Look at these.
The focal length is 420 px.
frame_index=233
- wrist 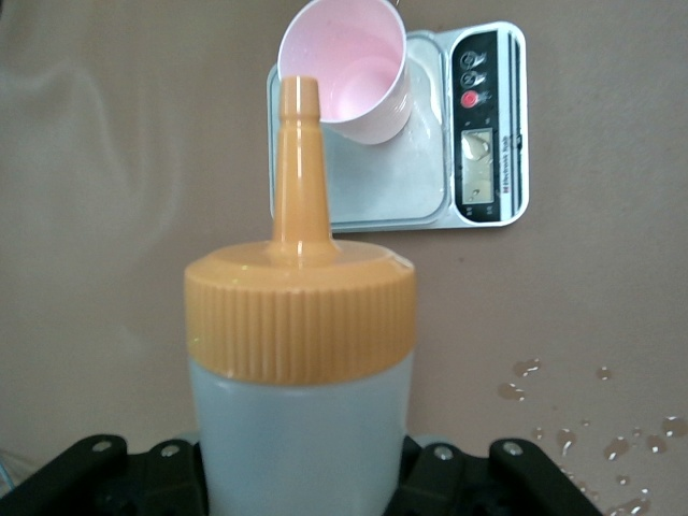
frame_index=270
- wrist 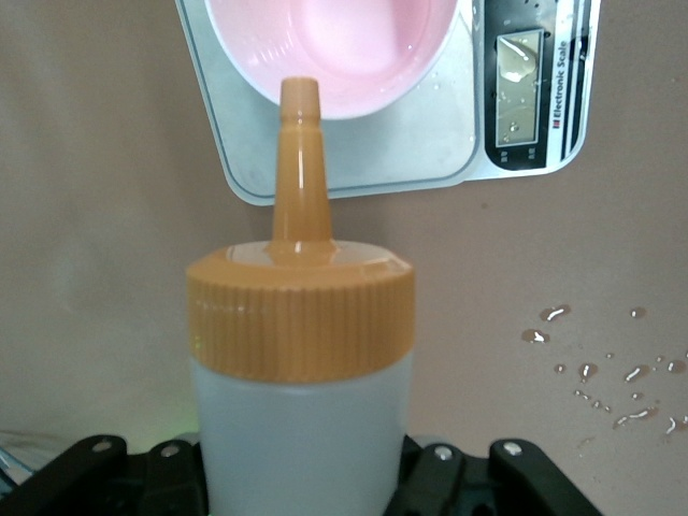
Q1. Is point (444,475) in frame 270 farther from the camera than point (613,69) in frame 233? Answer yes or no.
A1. No.

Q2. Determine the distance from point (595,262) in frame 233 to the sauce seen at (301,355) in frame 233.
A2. Approximately 28.8 cm.

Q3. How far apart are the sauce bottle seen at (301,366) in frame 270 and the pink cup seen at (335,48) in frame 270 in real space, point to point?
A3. Approximately 16.5 cm.

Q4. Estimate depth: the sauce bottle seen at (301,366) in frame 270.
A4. Approximately 8.7 cm.

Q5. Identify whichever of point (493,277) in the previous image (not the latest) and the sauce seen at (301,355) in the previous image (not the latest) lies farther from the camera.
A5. Point (493,277) in the previous image (not the latest).

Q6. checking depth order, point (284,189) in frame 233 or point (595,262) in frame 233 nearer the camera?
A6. Point (284,189) in frame 233.

